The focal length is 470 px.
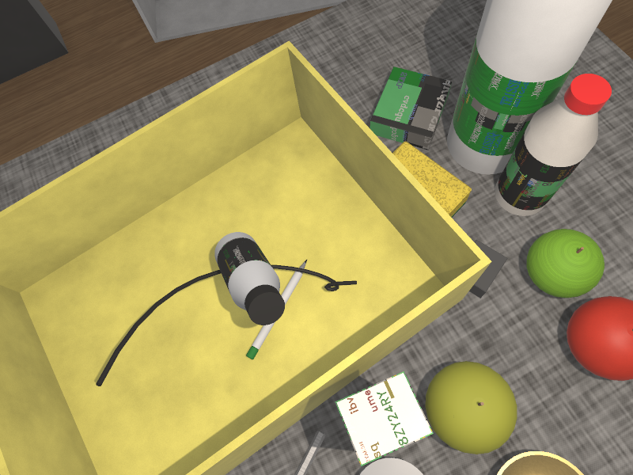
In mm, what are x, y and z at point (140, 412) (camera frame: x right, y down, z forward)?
(-177, 176, 470)

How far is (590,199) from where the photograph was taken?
51.6 cm

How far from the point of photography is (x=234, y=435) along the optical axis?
45.4cm

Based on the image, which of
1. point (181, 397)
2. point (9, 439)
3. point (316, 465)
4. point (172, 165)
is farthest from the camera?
point (172, 165)

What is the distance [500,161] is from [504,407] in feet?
0.858

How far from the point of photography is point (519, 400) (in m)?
0.446

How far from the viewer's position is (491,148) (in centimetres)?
49.1

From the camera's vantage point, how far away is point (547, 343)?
463 mm

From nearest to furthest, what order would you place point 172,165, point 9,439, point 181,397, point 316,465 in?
point 9,439 → point 316,465 → point 181,397 → point 172,165

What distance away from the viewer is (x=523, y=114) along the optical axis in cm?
43.6

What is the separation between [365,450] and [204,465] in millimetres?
134

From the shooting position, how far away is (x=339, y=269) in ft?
1.667

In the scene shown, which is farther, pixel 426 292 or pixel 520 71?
pixel 426 292

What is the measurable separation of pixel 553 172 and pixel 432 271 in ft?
0.493

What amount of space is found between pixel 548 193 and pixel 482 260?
14.7cm

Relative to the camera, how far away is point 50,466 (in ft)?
1.297

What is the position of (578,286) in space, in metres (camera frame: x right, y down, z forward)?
(0.242, 0.046, 0.433)

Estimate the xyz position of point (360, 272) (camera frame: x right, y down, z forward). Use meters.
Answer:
(0.047, 0.038, 0.505)

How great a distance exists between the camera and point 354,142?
1.548 ft

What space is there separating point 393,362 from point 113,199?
0.341 m

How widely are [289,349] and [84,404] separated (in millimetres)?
217

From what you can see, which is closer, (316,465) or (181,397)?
(316,465)

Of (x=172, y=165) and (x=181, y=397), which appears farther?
(x=172, y=165)
